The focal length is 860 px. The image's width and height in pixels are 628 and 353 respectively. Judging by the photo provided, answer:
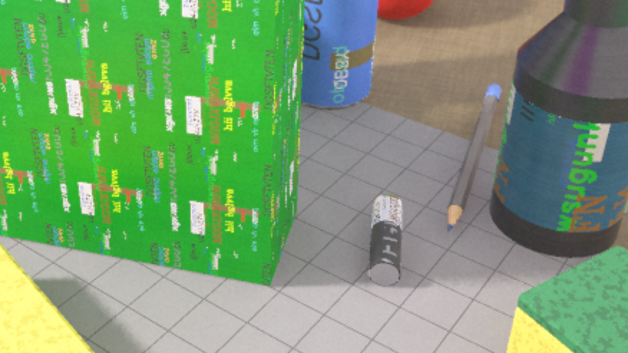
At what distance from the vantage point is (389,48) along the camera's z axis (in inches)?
22.92

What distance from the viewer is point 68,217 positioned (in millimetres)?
388

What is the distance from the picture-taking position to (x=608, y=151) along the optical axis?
37.9 centimetres

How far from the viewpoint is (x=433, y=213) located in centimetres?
43.6

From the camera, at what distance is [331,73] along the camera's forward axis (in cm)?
49.3

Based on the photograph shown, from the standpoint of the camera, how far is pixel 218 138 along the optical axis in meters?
0.346

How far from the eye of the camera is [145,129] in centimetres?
35.1

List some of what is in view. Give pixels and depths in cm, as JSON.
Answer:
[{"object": "bottle", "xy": [577, 121], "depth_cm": 37.2}, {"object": "battery", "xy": [386, 240], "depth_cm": 39.4}]

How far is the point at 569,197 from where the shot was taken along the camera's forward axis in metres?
0.394
